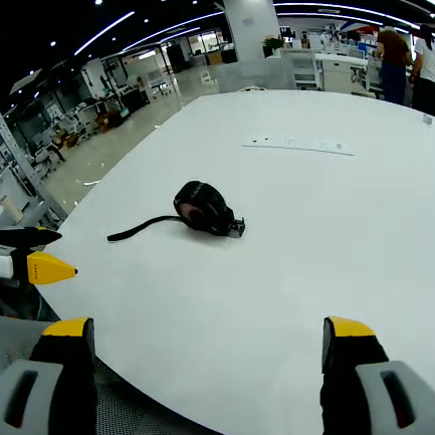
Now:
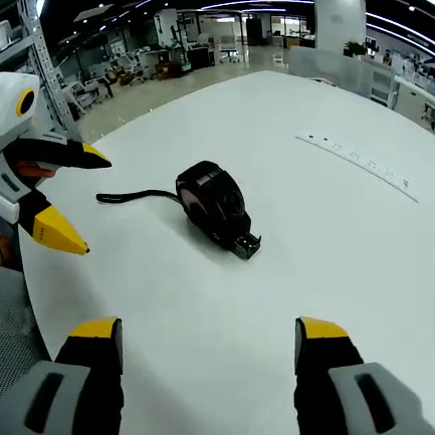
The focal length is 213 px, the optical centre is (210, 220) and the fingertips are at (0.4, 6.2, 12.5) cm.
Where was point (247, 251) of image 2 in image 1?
[238, 231]
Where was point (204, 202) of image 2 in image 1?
[200, 206]
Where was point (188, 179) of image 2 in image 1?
[182, 197]
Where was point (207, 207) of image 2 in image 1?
[203, 209]
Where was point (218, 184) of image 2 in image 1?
[205, 191]
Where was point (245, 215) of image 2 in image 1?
[227, 208]
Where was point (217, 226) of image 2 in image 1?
[213, 221]
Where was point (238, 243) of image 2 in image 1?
[230, 228]
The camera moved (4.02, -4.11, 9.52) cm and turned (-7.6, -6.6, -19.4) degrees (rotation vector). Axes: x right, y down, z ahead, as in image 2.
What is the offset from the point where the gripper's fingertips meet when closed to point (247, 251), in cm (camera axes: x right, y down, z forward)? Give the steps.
Match in image 1: (238, 231)
Lens distortion: small
Corrected for the turn = (238, 231) rotated by (7.6, 6.6, 19.4) degrees = (262, 216)
Disparity in y = 216 − 251 = -35 px
Pixels from centre = 216 − 220 = -4 px
Depth = (focal length × move down − pixels from centre × move ahead) / disparity = (213 × (-4.11) − (-4) × 9.52) / (-35) = (-875.43 − (-38.08)) / (-35) = -837.35 / (-35) = 23.9 cm
Right of the camera = (x − centre x) × depth / focal length = (247 − 210) × 23.9 / 213 = 4.2 cm
Down from the camera = (y − centre y) × depth / focal length = (251 − 220) × 23.9 / 213 = 3.5 cm
Offset = (right, down, depth) − fingertips = (4.2, 3.5, 23.9) − (0.4, 6.2, 12.5) = (3.8, -2.7, 11.4) cm
Would the fingertips close on that exact spot? no
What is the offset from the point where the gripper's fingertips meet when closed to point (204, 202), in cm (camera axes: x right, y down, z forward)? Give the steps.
Match in image 1: (200, 206)
Lens distortion: small
Corrected for the turn = (200, 206) rotated by (7.6, 6.6, 19.4) degrees = (234, 179)
Disparity in x = 234 − 204 = 30 px
Pixels from centre = 234 − 210 = 24 px
Depth = (focal length × move right − pixels from centre × move ahead) / disparity = (213 × 4.02 − 24 × 9.52) / 30 = (856.26 − 228.48) / 30 = 627.78 / 30 = 20.9 cm
Right of the camera = (x − centre x) × depth / focal length = (204 − 210) × 20.9 / 213 = -0.6 cm
Down from the camera = (y − centre y) × depth / focal length = (202 − 220) × 20.9 / 213 = -1.8 cm
Offset = (right, down, depth) − fingertips = (-0.6, -1.8, 20.9) − (0.4, 6.2, 12.5) = (-1.0, -8.0, 8.4) cm
Would the fingertips close on that exact spot? no
